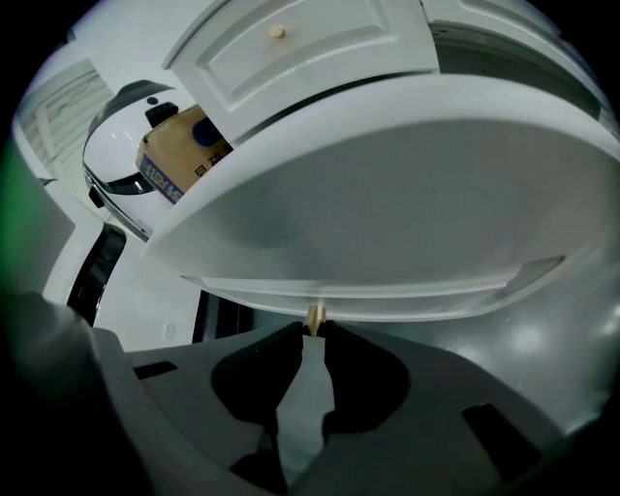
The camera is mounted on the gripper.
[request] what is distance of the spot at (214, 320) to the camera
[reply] 50 centimeters
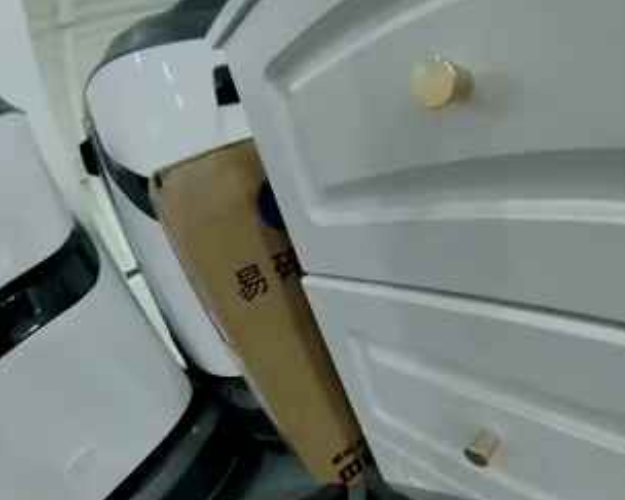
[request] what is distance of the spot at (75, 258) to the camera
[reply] 57 centimeters
